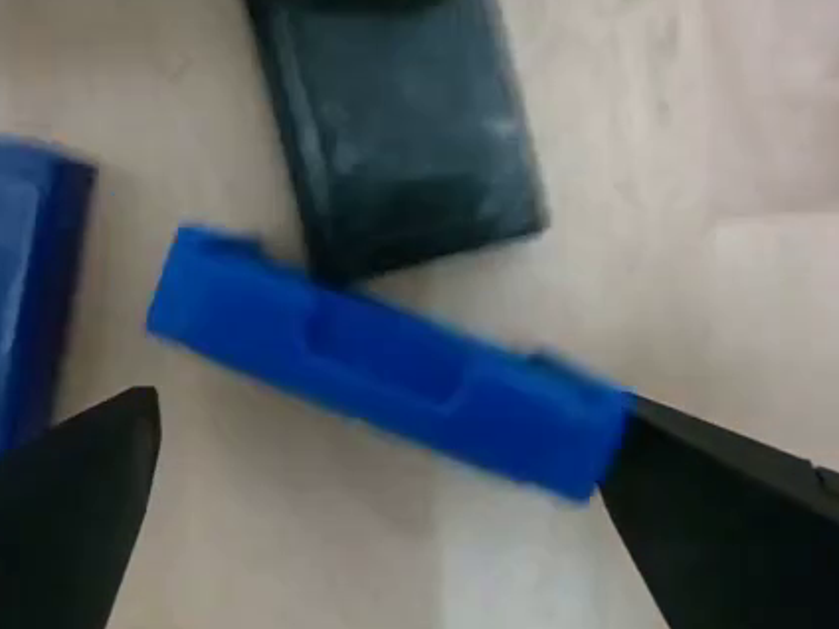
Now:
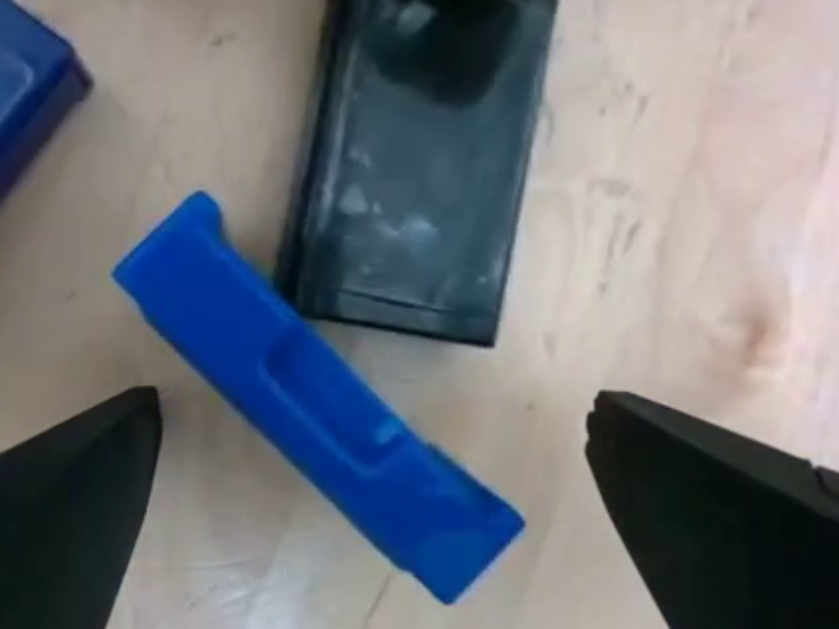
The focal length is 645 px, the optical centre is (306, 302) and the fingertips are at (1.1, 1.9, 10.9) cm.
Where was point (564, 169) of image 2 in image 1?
[560, 6]
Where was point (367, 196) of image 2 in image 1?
[356, 145]
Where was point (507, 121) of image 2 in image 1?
[466, 5]
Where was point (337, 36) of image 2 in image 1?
[262, 13]
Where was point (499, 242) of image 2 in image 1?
[506, 130]
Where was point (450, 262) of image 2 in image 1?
[464, 169]
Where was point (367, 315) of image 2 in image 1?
[407, 254]
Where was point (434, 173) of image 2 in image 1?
[412, 89]
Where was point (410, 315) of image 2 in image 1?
[448, 236]
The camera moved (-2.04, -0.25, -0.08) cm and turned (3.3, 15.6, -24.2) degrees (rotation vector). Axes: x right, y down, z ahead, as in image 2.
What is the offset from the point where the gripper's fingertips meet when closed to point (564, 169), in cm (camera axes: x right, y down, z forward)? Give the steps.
In image 1: (560, 6)
Lens distortion: small
Without the rotation = (560, 6) rotated by (-3.3, -15.6, 24.2) degrees = (454, 153)
Disparity in x = 454 - 564 = -110 px
Pixels from centre = 454 - 306 = 148 px
Depth = (focal length * move right - pixels from centre * move ahead) / disparity = (645 * (-2.04) - 148 * (-0.08)) / (-110) = (-1315.8 - (-11.84)) / (-110) = -1303.96 / (-110) = 11.9 cm
Right of the camera = (x - centre x) * depth / focal length = (564 - 306) * 11.9 / 645 = 4.8 cm
Down from the camera = (y - centre y) * depth / focal length = (169 - 302) * 11.9 / 645 = -2.5 cm
Offset = (right, down, depth) - fingertips = (4.8, -2.5, 11.9) - (1.1, 1.9, 10.9) = (3.7, -4.4, 1.0) cm
Would closing now pinch that exact spot? no
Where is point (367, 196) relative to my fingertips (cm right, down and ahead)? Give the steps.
In image 1: (356, 145)
Lens distortion: small
Without the rotation = (356, 145) rotated by (-3.3, -15.6, 24.2) degrees = (237, 180)
Disparity in x = 237 - 367 = -130 px
Pixels from centre = 237 - 306 = -69 px
Depth = (focal length * move right - pixels from centre * move ahead) / disparity = (645 * (-2.04) - (-69) * (-0.08)) / (-130) = (-1315.8 - 5.52) / (-130) = -1321.32 / (-130) = 10.2 cm
Right of the camera = (x - centre x) * depth / focal length = (367 - 306) * 10.2 / 645 = 1.0 cm
Down from the camera = (y - centre y) * depth / focal length = (196 - 302) * 10.2 / 645 = -1.7 cm
Offset = (right, down, depth) - fingertips = (1.0, -1.7, 10.2) - (1.1, 1.9, 10.9) = (-0.1, -3.6, -0.7) cm
Would closing now pinch that exact spot? no
